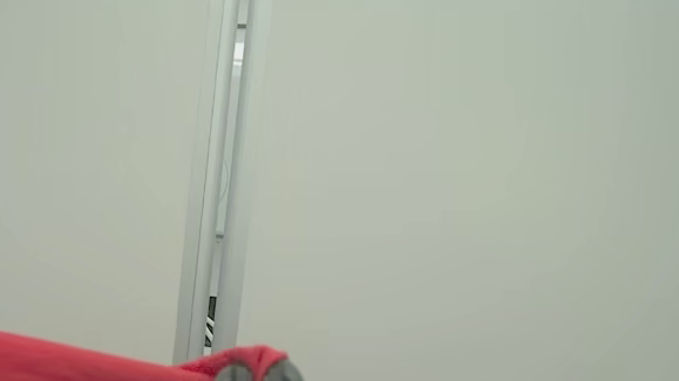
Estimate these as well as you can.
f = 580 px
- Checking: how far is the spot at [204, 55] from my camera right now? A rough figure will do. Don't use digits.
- Seven hundred nine millimetres
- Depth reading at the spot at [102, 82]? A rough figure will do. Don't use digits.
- Seven hundred four millimetres
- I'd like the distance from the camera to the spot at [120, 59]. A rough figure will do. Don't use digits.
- Seven hundred nine millimetres
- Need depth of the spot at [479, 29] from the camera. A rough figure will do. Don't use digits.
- Seven hundred thirty-one millimetres
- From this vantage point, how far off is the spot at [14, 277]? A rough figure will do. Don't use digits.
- Six hundred fifty-eight millimetres
